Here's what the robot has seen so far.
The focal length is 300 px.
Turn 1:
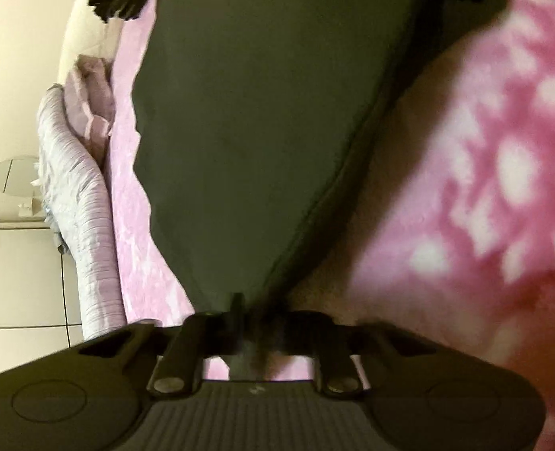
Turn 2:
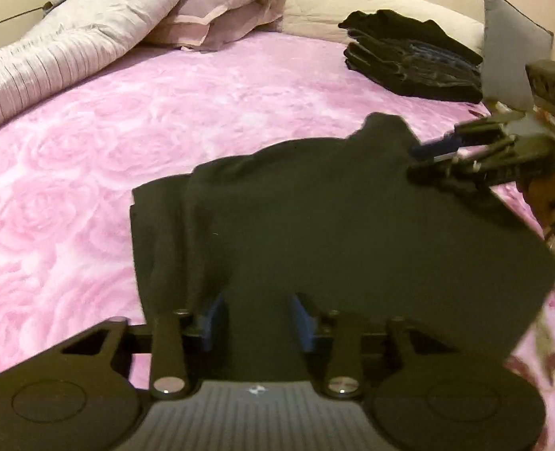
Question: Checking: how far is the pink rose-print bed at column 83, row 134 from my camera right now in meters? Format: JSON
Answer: {"estimate_m": 0.317}

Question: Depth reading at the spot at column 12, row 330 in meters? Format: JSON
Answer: {"estimate_m": 0.132}

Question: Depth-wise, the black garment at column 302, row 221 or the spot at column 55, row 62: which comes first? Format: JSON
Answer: {"estimate": "black garment at column 302, row 221"}

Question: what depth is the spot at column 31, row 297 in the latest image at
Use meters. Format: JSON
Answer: {"estimate_m": 0.155}

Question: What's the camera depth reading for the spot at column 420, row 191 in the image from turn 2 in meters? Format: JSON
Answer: {"estimate_m": 0.218}

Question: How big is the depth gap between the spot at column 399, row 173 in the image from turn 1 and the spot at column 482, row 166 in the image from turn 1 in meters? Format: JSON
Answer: {"estimate_m": 0.027}

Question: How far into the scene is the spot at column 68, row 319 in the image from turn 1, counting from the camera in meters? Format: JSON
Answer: {"estimate_m": 1.635}

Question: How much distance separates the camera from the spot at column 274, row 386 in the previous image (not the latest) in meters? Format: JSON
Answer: {"estimate_m": 0.061}

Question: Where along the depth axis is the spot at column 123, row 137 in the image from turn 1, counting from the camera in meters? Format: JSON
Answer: {"estimate_m": 0.657}

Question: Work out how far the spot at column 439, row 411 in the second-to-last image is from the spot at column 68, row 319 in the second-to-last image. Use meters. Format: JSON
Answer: {"estimate_m": 2.265}

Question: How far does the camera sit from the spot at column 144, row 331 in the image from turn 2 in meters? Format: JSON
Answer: {"estimate_m": 0.088}

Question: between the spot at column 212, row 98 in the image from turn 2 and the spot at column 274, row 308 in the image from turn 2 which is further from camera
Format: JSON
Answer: {"estimate": "spot at column 212, row 98 in the image from turn 2"}

